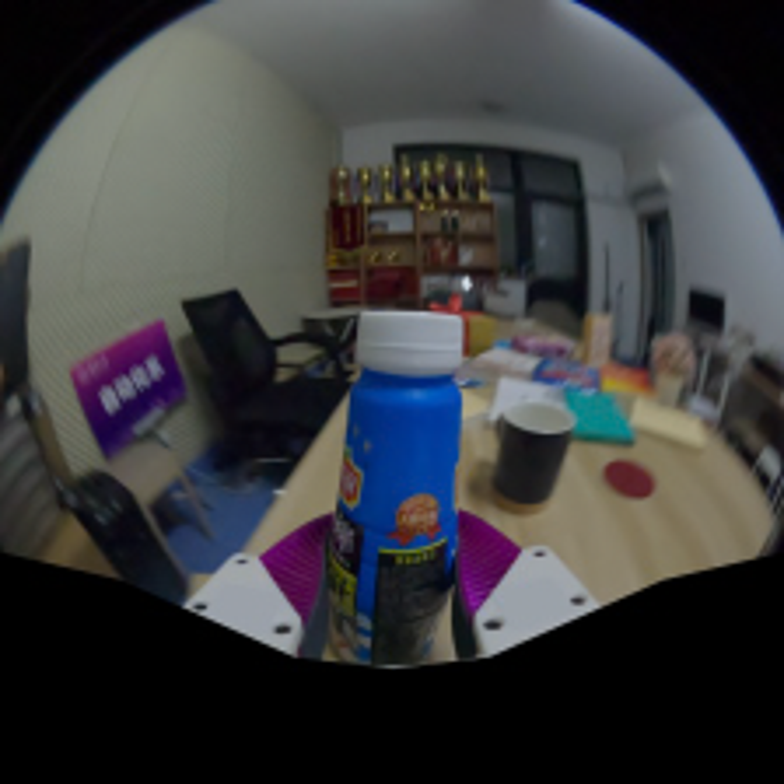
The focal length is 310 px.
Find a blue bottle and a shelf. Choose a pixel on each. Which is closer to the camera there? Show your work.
Blue bottle: pixel (404, 474), depth ≈ 8.5 cm
Shelf: pixel (414, 218), depth ≈ 277.9 cm
Compare the depths: 8.5 < 277.9
Answer: blue bottle
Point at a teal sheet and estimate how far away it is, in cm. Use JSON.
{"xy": [600, 418], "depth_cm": 46.2}
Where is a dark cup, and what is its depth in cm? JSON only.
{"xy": [530, 449], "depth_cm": 27.7}
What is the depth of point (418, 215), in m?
2.725
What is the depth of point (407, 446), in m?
0.084
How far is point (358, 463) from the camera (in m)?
0.089
